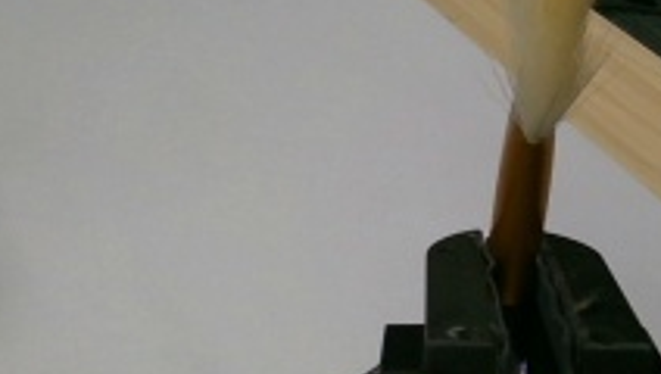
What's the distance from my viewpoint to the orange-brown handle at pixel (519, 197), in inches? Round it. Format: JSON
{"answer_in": 4}
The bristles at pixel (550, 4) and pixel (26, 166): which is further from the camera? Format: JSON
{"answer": "pixel (26, 166)"}
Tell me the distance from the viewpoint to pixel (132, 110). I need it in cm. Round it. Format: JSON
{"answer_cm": 48}
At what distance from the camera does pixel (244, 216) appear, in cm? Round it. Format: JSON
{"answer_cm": 40}
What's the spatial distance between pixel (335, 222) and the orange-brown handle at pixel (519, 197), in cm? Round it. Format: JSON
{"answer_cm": 30}
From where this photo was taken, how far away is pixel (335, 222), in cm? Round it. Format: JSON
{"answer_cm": 39}
